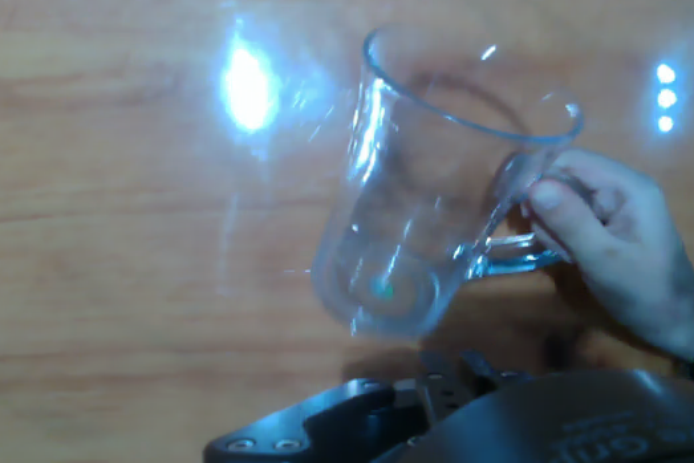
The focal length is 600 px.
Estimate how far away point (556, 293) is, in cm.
34.9
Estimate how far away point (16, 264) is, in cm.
33.8
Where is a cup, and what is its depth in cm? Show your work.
Location: (467, 118)
Opposite edges: (418, 336), (486, 39)
Apparent span = √((486 − 418)² + (336 − 39)²) = 305 px
Physical span ≈ 17.4 cm
Distance = focal length × physical span / apparent span = 600 × 17.4 / 305 = 34.2 cm
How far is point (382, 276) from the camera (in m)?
0.34
